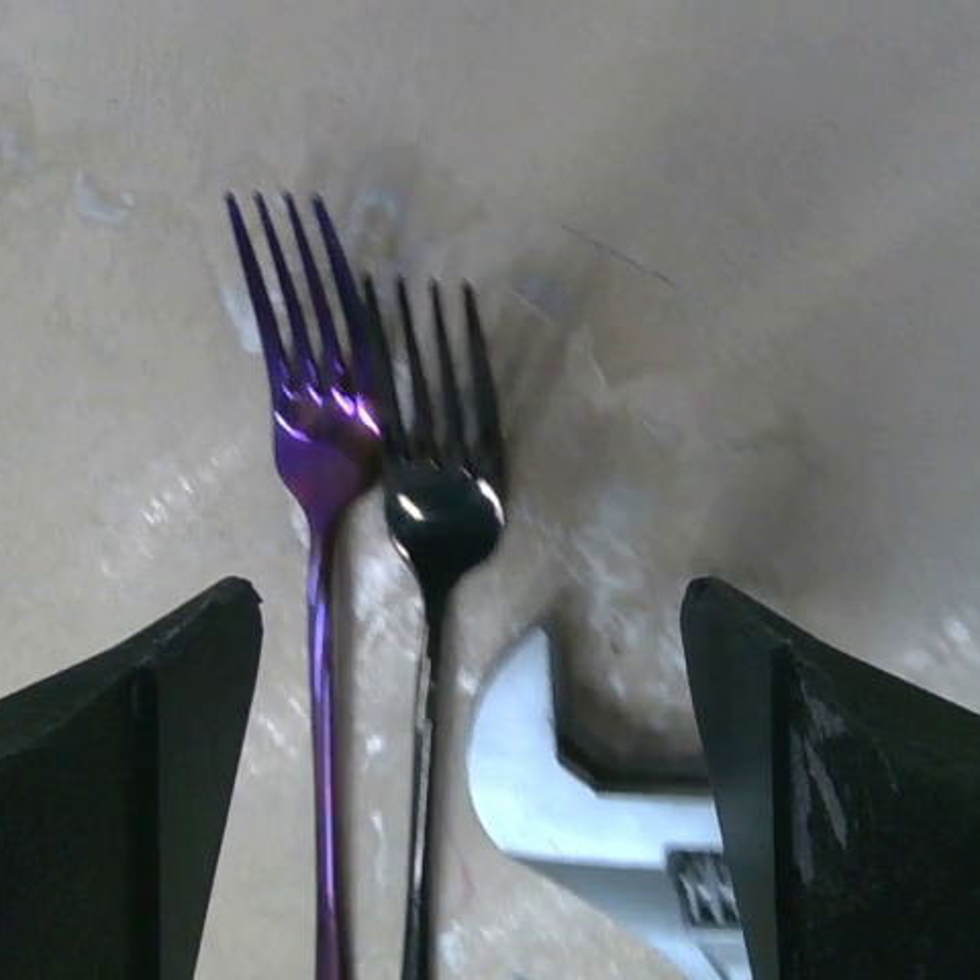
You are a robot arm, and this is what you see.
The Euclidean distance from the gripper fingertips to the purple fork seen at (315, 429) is 4.7 centimeters.
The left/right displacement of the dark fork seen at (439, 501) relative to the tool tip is 0.6 centimeters to the left.
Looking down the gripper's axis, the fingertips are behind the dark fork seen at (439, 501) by 2.3 centimeters.
